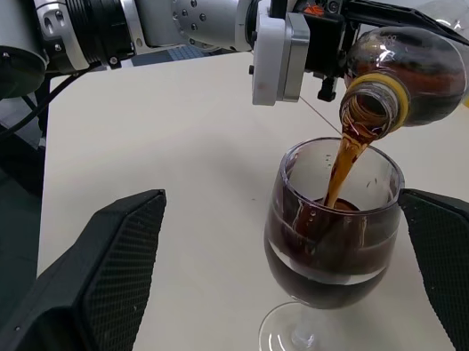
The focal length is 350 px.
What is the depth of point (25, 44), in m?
0.22
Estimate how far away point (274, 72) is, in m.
0.19
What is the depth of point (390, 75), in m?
0.15
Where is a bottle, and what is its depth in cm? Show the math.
Pixel: (398, 93)
Edges: (346, 64), (457, 104)
Span in pixels = sqrt((457 - 346)^2 + (104 - 64)^2) = 118 px
Real span: about 5.1 cm
Distance from the camera = focal length * real span / span in pixels = 350 * 5.1 / 118 = 15.1 cm
